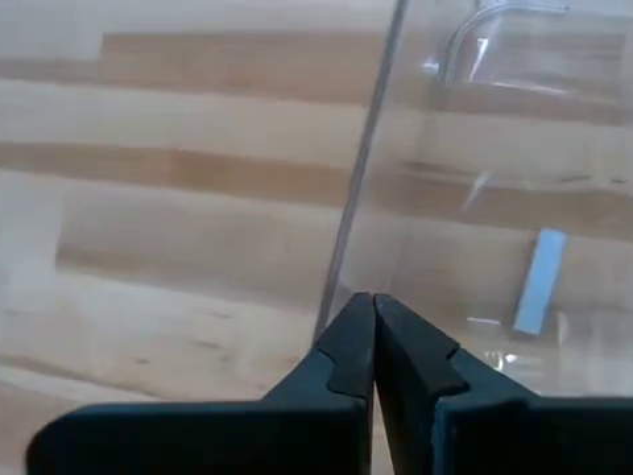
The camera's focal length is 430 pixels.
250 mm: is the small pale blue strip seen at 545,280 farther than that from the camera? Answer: No
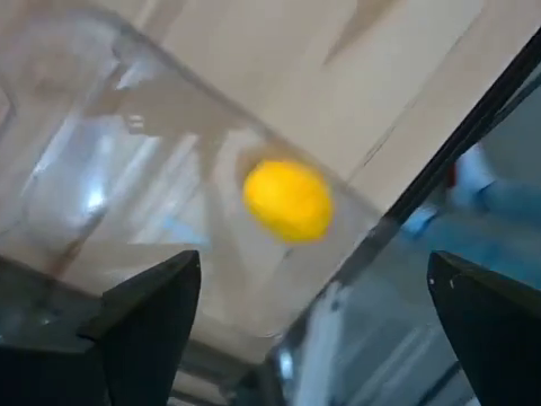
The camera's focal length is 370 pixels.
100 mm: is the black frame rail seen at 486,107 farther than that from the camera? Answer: Yes
